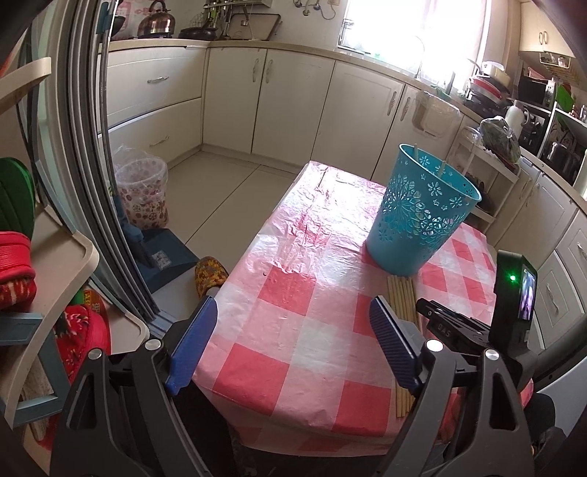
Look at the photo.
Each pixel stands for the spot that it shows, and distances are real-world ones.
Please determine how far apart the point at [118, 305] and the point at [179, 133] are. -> Best guess: 46.5 inches.
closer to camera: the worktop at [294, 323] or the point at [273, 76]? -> The worktop at [294, 323], it seems.
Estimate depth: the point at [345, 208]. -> Roughly 15.9 inches.
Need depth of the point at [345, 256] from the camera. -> Around 12.4 inches.
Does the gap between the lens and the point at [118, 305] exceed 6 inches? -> yes
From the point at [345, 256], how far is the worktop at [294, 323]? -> Around 5.3 inches.
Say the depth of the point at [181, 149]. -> About 46.9 inches.
